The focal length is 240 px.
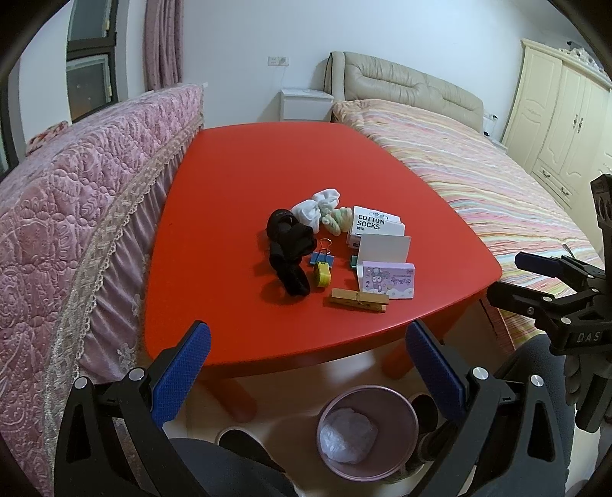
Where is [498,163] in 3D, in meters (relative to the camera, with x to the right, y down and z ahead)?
(1.277, -0.644, 1.106)

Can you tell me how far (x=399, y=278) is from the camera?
0.250 meters

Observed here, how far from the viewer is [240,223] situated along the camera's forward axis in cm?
31.7

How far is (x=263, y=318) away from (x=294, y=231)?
0.315 ft

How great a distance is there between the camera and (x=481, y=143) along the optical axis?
134.1 cm

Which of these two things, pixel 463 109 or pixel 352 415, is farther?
pixel 463 109

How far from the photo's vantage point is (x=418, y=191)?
1.451ft

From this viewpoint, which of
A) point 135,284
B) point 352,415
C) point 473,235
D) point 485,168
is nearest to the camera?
point 135,284

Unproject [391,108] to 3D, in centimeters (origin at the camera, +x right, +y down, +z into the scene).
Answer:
(54.7, -100.0, 126.5)

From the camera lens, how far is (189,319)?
20.9 cm

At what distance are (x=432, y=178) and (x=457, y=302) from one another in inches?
21.51

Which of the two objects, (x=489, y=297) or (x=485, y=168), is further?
(x=485, y=168)

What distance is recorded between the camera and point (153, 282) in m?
0.233

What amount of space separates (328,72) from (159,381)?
6.720 ft

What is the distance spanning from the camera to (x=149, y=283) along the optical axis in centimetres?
23.1

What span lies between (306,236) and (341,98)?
170.4cm

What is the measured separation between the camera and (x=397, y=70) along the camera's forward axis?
1.353 meters
